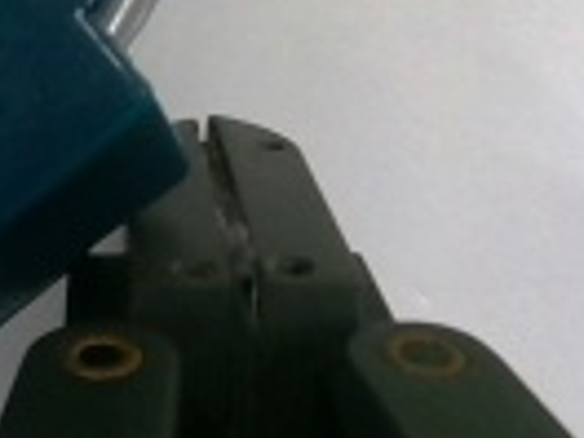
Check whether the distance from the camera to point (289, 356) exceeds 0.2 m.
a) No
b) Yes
a) No
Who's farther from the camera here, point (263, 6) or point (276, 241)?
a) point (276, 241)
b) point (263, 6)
b) point (263, 6)
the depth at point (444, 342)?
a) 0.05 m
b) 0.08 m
b) 0.08 m
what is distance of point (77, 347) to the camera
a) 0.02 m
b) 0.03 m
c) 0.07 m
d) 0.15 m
c) 0.07 m
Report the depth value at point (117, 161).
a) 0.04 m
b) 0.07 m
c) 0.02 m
b) 0.07 m
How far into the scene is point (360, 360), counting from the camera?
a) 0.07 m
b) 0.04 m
a) 0.07 m
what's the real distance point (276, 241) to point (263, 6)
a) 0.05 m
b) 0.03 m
a) 0.05 m
